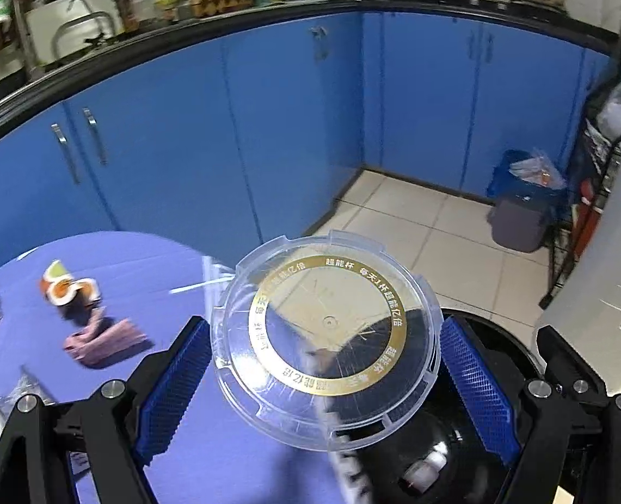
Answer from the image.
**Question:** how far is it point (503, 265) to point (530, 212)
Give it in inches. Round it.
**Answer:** 8 in

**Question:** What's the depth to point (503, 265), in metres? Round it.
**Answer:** 1.02 m

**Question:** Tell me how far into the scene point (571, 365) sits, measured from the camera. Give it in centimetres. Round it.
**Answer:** 11 cm

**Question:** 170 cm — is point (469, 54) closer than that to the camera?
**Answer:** yes

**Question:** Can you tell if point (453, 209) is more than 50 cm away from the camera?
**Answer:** yes

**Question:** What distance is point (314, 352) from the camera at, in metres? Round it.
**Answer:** 0.12 m

